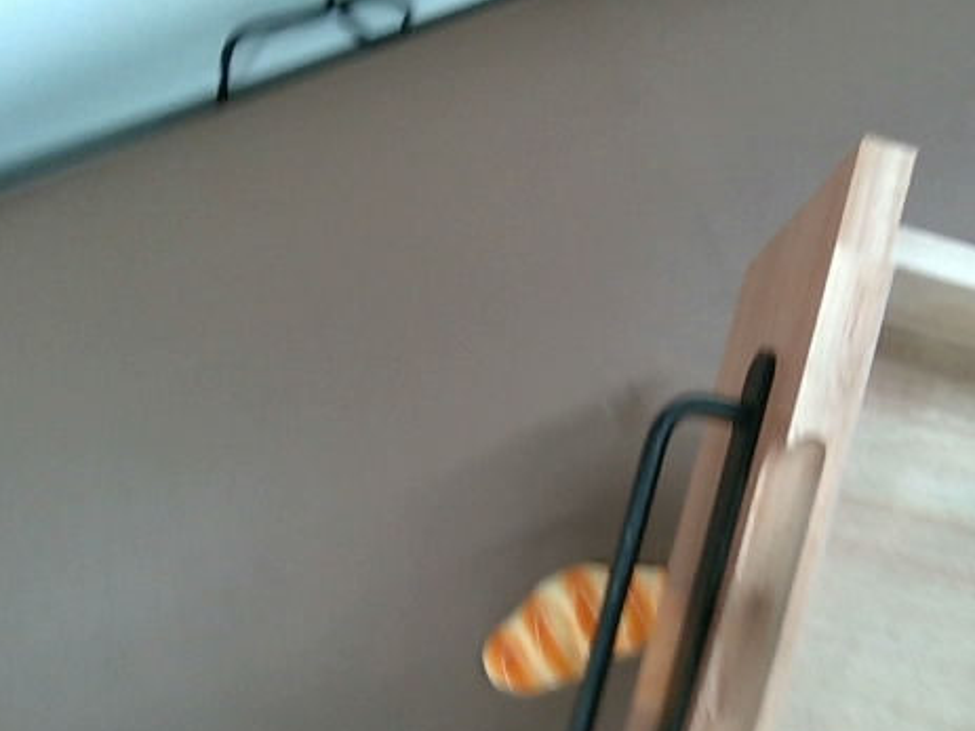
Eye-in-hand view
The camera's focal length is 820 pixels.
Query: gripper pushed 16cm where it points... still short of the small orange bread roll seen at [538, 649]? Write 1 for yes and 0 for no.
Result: 1
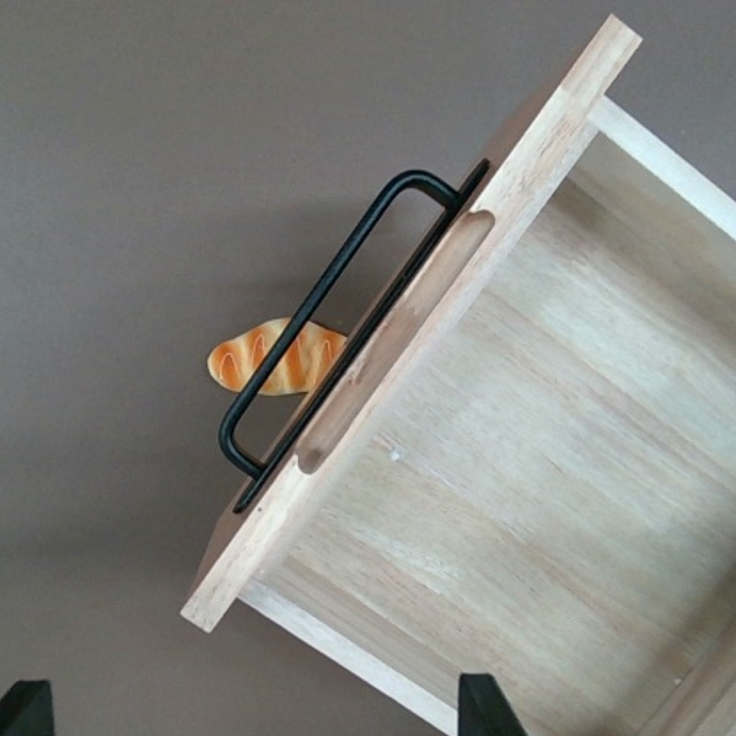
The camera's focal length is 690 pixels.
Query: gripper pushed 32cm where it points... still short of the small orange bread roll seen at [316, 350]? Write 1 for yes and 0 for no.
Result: 1
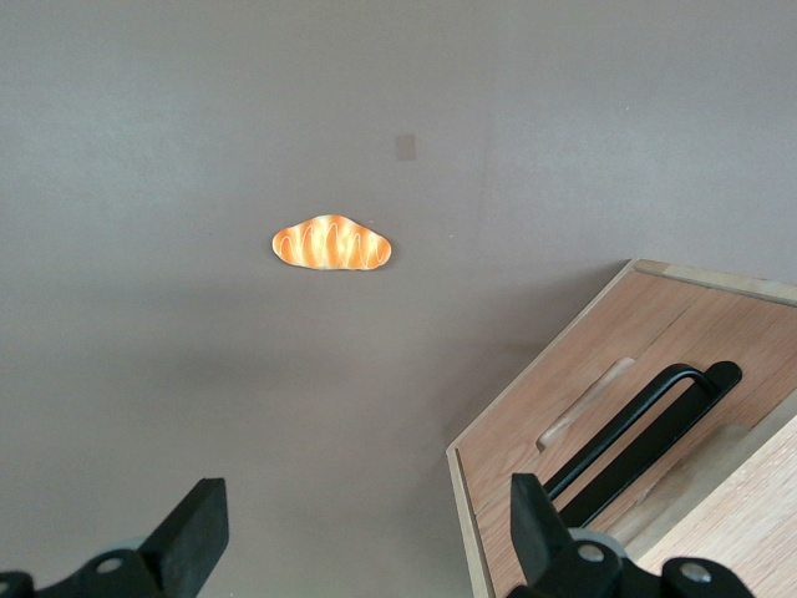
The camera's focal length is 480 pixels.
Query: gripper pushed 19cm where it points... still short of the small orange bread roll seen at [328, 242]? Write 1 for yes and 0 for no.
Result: 1
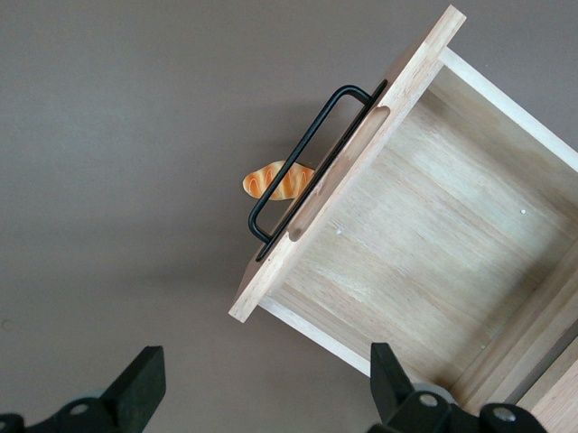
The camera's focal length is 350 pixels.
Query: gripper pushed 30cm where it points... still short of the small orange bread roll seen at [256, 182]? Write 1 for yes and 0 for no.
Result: 1
